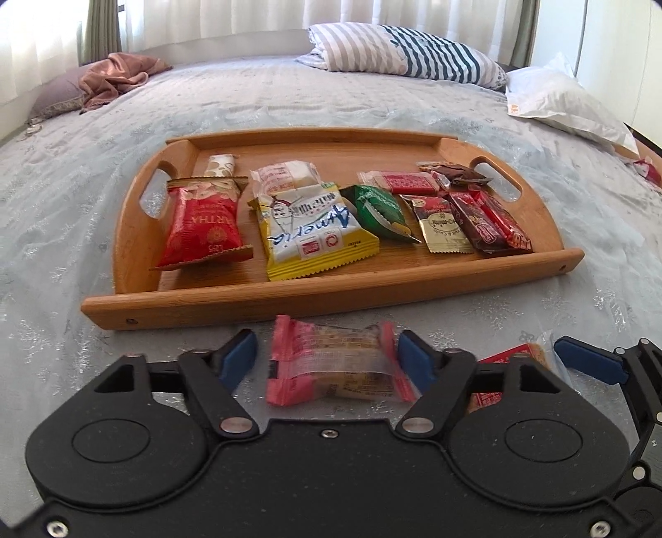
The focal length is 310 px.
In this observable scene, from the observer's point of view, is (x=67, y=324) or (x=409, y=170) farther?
(x=409, y=170)

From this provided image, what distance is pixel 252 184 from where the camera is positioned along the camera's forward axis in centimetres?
26.2

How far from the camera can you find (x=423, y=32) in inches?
43.98

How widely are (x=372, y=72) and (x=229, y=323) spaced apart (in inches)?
43.41

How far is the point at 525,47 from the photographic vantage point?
1182mm

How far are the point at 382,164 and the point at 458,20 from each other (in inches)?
62.52

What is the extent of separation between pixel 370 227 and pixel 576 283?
0.629 ft

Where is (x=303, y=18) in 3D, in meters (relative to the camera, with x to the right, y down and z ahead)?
(-0.127, -1.171, 1.143)

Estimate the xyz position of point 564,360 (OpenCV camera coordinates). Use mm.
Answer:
(151, 64, 148)

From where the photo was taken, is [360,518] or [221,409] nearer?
[360,518]

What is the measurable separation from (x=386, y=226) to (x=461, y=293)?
67 millimetres

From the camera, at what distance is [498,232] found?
0.698ft

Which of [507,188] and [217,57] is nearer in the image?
[507,188]

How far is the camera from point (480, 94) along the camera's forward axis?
894 millimetres

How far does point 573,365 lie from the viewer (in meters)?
0.143

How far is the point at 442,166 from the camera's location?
0.984 ft

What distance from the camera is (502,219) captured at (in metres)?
0.226

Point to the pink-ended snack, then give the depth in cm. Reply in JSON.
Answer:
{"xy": [335, 366], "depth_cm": 12.8}

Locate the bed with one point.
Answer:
(62, 231)

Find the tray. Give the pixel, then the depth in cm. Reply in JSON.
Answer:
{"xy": [331, 289], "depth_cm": 15.7}
